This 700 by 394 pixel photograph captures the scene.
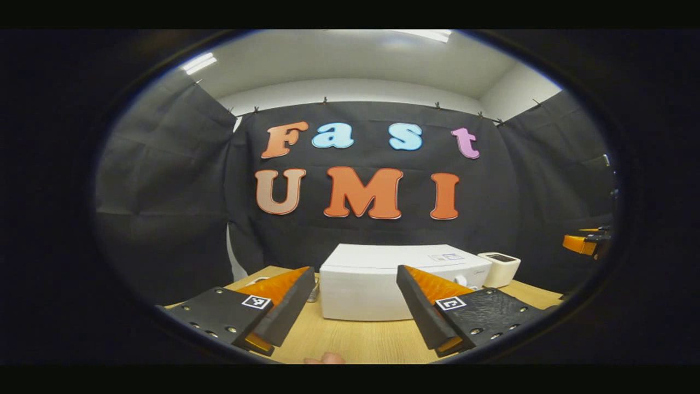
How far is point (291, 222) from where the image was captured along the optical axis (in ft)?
2.77

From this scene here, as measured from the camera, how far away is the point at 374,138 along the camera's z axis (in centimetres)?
85.2

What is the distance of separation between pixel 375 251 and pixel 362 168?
46.6cm

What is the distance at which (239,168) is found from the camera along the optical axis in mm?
954

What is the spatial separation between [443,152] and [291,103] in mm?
1074

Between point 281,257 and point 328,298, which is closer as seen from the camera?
point 328,298

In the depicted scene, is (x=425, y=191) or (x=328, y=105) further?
(x=328, y=105)

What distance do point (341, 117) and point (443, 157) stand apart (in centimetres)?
61.1

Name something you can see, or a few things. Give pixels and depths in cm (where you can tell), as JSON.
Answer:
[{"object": "white microwave oven", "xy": [363, 284], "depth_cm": 33.6}, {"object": "wooden table", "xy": [361, 340]}]

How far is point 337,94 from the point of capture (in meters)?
1.02

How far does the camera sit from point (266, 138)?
0.94 metres

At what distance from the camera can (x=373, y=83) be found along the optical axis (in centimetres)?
97.5

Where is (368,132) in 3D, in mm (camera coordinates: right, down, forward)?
(98, -410, 862)

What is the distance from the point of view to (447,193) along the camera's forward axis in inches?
29.69

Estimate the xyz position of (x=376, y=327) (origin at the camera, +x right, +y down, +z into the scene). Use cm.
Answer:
(6.7, 36.4, 32.6)

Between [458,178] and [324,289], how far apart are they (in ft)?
2.67

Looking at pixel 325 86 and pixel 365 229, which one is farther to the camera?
pixel 325 86

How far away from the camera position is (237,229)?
93.0cm
